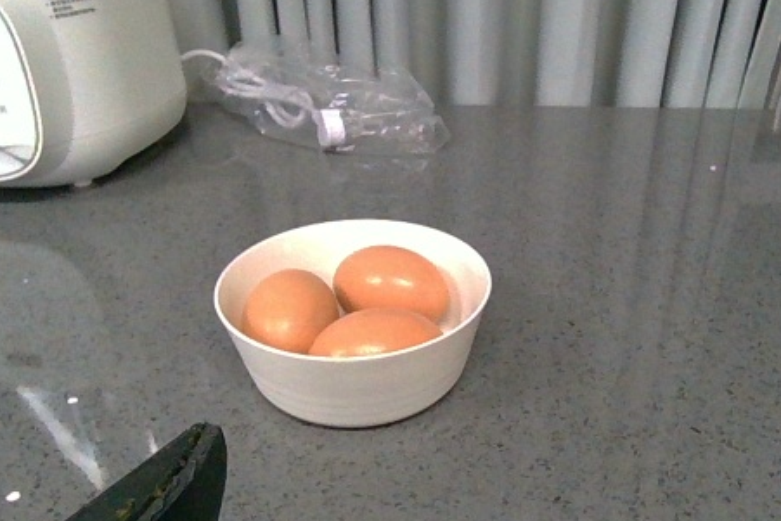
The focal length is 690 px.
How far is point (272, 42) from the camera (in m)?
0.666
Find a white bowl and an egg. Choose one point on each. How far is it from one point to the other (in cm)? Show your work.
White bowl: pixel (361, 392), depth ≈ 26.3 cm
Egg: pixel (369, 331), depth ≈ 27.2 cm
Gap across the image ≈ 2.3 cm
Depth gap = 27.2 − 26.3 = 0.9 cm
Total distance = √(gap across the image² + depth gap²) = √(2.3² + 0.9²) = 2.5 cm
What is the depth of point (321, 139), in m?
0.577
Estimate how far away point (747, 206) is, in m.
0.487
